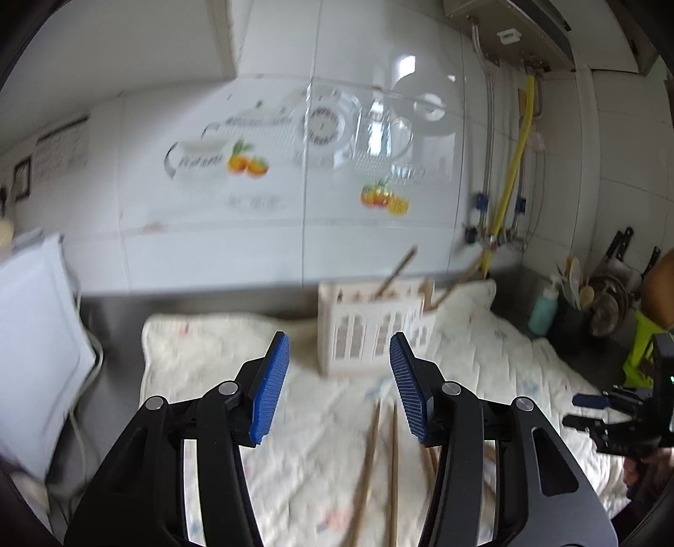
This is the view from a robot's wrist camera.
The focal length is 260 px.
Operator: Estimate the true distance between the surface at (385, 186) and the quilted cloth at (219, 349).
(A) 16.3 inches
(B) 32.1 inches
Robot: A
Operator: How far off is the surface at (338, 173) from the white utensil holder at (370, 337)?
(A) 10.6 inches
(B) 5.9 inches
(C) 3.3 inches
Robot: A
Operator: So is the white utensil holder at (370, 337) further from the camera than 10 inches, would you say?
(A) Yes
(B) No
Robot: A
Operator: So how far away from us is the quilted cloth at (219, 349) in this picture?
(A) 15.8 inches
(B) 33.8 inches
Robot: A
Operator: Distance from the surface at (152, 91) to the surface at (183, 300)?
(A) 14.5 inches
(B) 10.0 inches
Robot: A
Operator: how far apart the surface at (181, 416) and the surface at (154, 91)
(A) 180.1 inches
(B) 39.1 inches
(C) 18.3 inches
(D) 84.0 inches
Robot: C
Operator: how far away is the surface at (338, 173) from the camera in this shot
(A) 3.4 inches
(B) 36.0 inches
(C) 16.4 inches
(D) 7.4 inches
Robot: C
